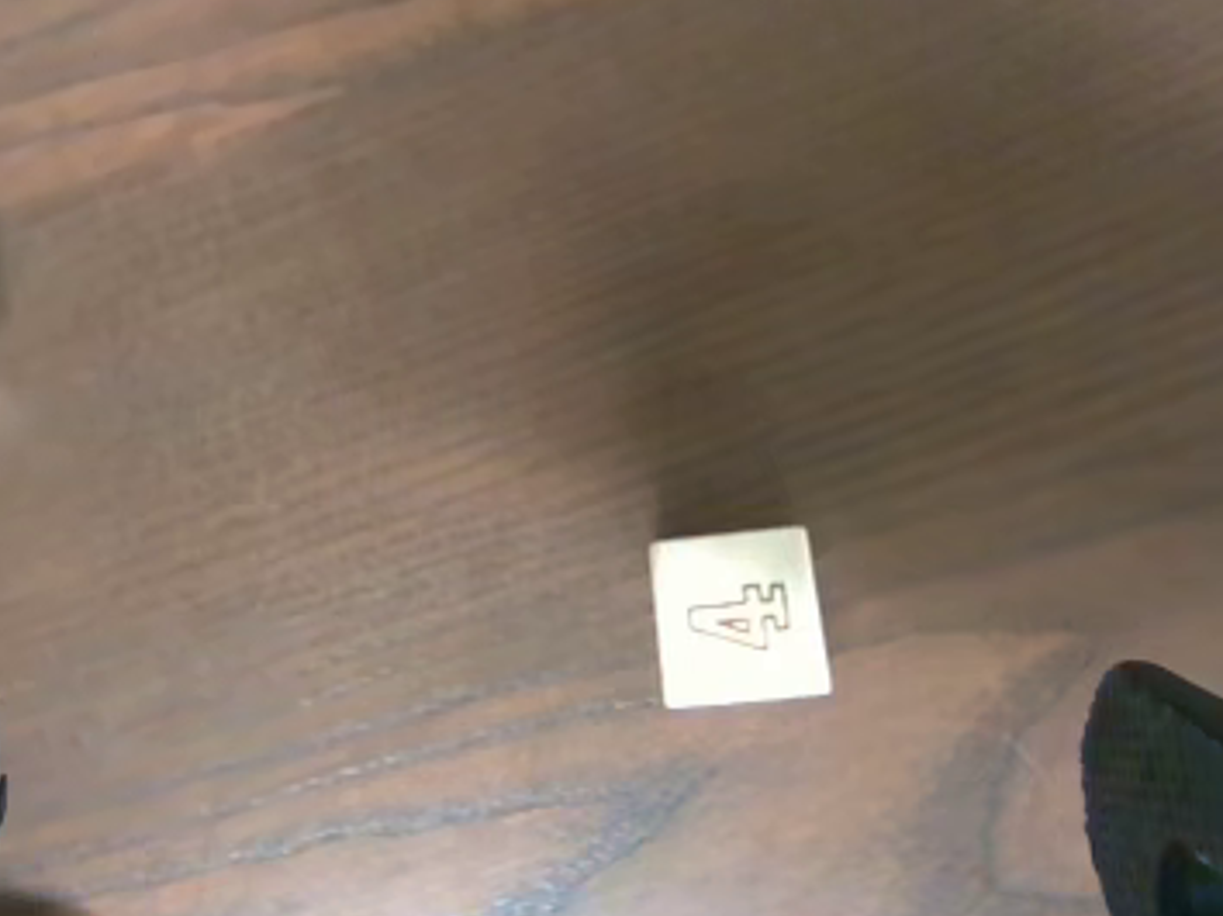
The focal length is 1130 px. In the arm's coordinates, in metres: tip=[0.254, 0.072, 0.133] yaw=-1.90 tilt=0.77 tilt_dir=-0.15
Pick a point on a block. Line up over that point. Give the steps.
Block: at (734, 578)
Where the gripper would land: (649, 743)
Error right in the picture ≈ 0.020 m
Error up in the picture ≈ 0.029 m
Picture right, in the arm's axes = (cos(yaw), sin(yaw)) = (cos(-1.90), sin(-1.90)) = (-0.323, -0.946)
Picture up, in the arm's axes = (-sin(yaw), cos(yaw)) = (0.946, -0.323)
Move = error right × picture right + error up × picture up = 0.020 × (-0.323, -0.946) + 0.029 × (0.946, -0.323) = (0.021, -0.028) m
New position = tip + move = (0.254, 0.072) + (0.021, -0.028) = (0.275, 0.044) m
Length of the move = √(0.021² + (-0.028)²) = 0.035 m
Already lined up (within 0.02 m)? 0.035 ≥ 0.02, so no
